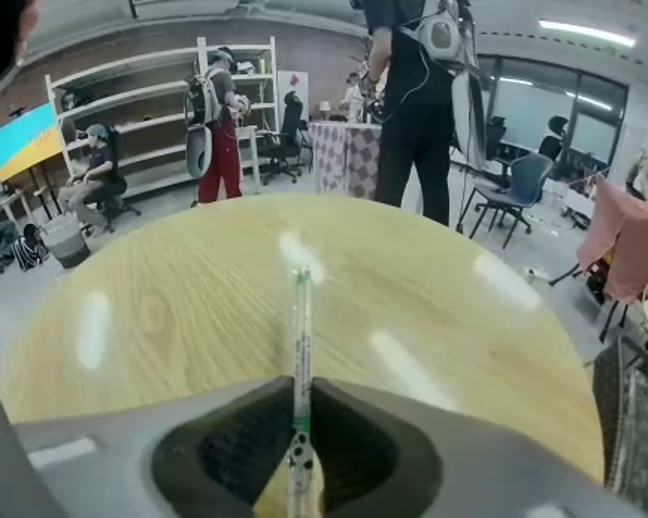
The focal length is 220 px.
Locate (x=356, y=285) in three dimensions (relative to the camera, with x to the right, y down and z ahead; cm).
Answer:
(3.2, 2.7, 22.2)

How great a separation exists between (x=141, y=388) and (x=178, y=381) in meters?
0.03

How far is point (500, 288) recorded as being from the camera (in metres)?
0.22

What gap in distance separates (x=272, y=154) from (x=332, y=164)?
1739 millimetres

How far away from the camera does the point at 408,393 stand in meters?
0.14

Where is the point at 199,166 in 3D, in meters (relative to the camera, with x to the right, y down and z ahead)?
(-1.045, -0.800, 1.666)

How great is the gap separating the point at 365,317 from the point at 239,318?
0.359ft

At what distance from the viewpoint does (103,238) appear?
5.461 feet

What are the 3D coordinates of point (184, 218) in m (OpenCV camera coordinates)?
(-0.231, -0.069, 0.330)

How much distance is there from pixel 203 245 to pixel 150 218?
7.967 feet

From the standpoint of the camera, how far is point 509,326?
179mm

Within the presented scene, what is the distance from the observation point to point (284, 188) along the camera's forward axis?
8.772 feet

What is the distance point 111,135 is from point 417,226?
2.89 metres

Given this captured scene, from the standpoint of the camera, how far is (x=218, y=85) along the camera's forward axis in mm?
1395

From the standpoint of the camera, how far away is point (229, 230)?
0.30 metres

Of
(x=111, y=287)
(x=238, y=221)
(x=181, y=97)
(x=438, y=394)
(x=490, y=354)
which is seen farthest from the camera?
(x=181, y=97)

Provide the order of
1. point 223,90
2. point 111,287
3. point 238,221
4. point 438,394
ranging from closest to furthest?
point 438,394, point 111,287, point 238,221, point 223,90

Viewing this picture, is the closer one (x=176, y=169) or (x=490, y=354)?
(x=490, y=354)

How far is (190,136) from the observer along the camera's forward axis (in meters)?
1.56

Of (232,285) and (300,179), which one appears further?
(300,179)

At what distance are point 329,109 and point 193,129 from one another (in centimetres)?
327.5

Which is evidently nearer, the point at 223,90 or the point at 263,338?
the point at 263,338

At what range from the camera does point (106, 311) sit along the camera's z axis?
0.17 m
